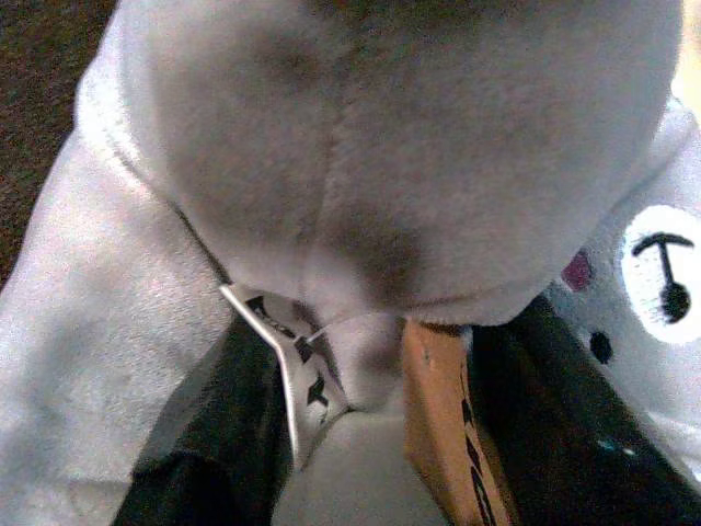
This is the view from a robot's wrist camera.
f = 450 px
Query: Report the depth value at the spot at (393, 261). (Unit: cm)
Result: About 6.4 cm.
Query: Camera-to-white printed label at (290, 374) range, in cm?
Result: I'd say 7.5 cm.
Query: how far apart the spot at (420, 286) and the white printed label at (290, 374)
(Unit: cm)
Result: ~2.7 cm
